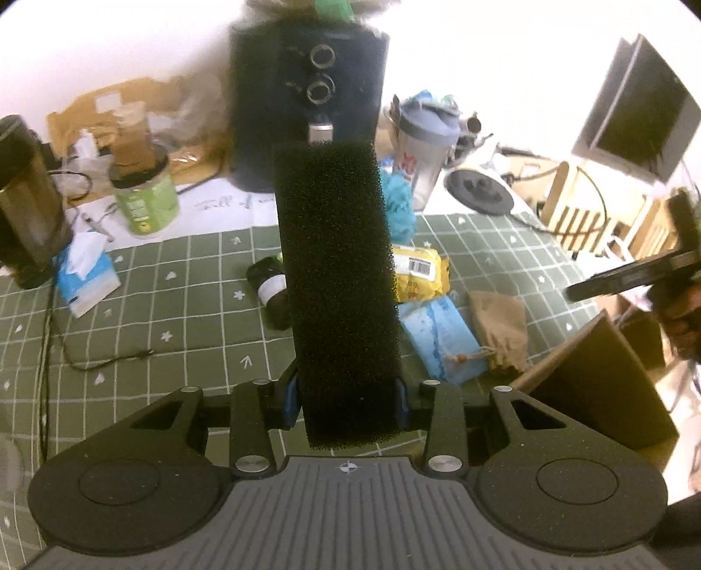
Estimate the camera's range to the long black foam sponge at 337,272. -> Along the camera's viewing axis, the long black foam sponge at 337,272 is 0.111 m out.
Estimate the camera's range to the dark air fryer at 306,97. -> Along the camera's viewing axis, the dark air fryer at 306,97 is 0.385 m out.
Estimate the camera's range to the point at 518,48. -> Along the camera's viewing axis, the point at 518,48 is 0.655 m out.
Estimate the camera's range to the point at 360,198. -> Along the camera's viewing axis, the point at 360,198 is 0.110 m out.
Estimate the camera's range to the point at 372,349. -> Along the camera's viewing axis, the point at 372,349 is 0.111 m out.
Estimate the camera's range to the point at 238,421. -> Along the camera's viewing axis, the point at 238,421 is 0.075 m out.
